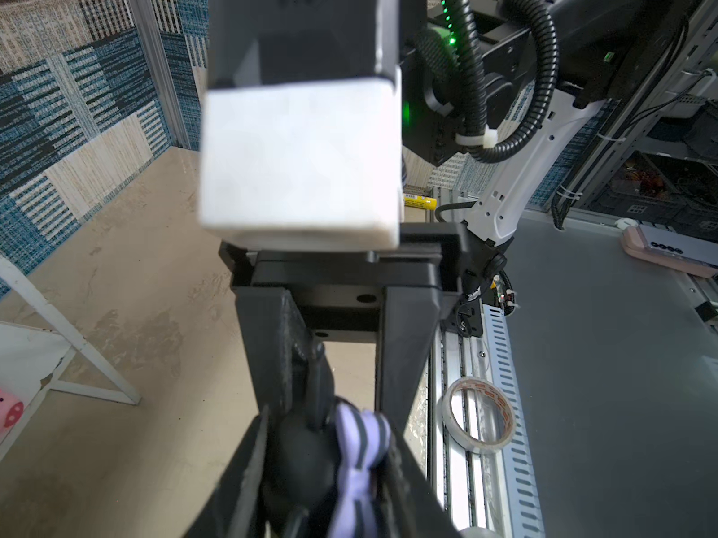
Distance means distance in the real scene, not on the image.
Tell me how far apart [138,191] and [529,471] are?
873mm

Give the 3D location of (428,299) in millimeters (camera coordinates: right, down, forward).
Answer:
(24, 10, 109)

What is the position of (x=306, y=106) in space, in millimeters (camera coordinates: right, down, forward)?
(-10, -27, 52)

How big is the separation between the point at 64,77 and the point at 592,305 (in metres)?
1.078

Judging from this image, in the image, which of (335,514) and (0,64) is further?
(0,64)

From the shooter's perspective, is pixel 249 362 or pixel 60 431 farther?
pixel 60 431

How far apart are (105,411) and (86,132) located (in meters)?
0.527

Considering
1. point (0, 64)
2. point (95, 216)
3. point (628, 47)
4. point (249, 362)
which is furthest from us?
point (95, 216)

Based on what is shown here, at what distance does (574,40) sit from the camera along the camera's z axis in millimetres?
244

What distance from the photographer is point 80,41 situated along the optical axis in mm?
510

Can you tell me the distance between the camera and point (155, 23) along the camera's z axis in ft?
2.048

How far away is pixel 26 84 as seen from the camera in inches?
17.35

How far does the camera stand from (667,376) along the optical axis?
0.558 metres

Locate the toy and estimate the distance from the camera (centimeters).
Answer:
(333, 447), 7.8 centimeters

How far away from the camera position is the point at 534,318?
594mm

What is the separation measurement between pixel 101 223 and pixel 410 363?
2.412 feet

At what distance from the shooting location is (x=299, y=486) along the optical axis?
73 millimetres

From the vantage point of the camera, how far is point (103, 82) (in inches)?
22.43
